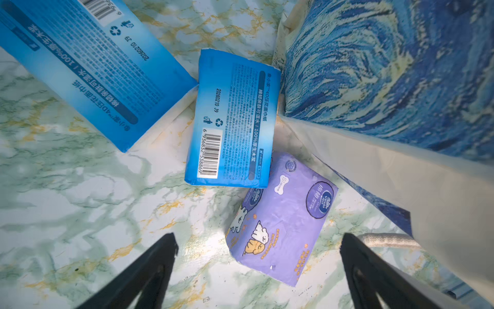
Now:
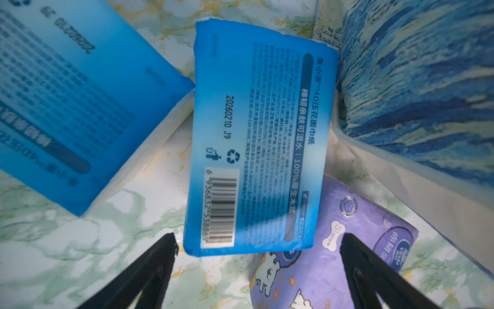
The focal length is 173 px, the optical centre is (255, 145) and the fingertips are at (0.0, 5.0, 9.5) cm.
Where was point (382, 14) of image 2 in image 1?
[298, 54]
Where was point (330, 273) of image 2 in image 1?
[279, 209]
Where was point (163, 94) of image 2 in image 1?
[181, 85]
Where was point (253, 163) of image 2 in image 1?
[230, 128]
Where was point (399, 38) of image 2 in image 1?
[304, 66]
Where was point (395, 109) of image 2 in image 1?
[304, 100]
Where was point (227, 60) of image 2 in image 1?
[217, 70]
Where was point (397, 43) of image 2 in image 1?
[303, 68]
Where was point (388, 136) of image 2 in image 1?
[302, 114]
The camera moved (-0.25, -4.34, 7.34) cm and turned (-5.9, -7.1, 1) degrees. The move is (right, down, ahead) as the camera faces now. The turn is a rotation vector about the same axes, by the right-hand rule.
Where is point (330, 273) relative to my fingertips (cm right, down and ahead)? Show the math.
Same point in image 1: (279, 209)
Lens distortion: small
Without the rotation = (279, 209) rotated by (5.9, 7.1, -1) degrees = (301, 190)
Parallax in y = 190 − 273 = -83 px
Pixels from centre = 190 − 145 = 45 px
Depth = (focal length × move down − pixels from centre × move ahead) / parallax = (173 × (-4.34) − 45 × 7.34) / (-83) = (-750.82 − 330.3) / (-83) = -1081.12 / (-83) = 13.0 cm
Right of the camera ≈ 5.6 cm
Down from the camera ≈ 9.0 cm
Offset = (right, down, depth) − fingertips = (5.6, 9.0, 13.0) − (0.0, 5.0, 9.5) = (5.6, 4.0, 3.5) cm
Would closing now pinch that exact spot? no
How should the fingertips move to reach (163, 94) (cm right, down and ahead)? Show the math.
Same point in image 1: (181, 85)
Lens distortion: small
Without the rotation = (181, 85) rotated by (5.9, 7.1, -1) degrees = (202, 69)
Parallax in x = 202 − 163 = 39 px
Pixels from centre = 202 − 255 = -53 px
Depth = (focal length × move right − pixels from centre × move ahead) / parallax = (173 × (-0.25) − (-53) × 7.34) / 39 = (-43.25 − (-389.02)) / 39 = 345.77 / 39 = 8.9 cm
Right of the camera = (x − centre x) × depth / focal length = (163 − 255) × 8.9 / 173 = -4.7 cm
Down from the camera = (y − centre y) × depth / focal length = (94 − 145) × 8.9 / 173 = -2.6 cm
Offset = (right, down, depth) − fingertips = (-4.7, -2.6, 8.9) − (0.0, 5.0, 9.5) = (-4.7, -7.6, -0.6) cm
Would closing now pinch that exact spot? no
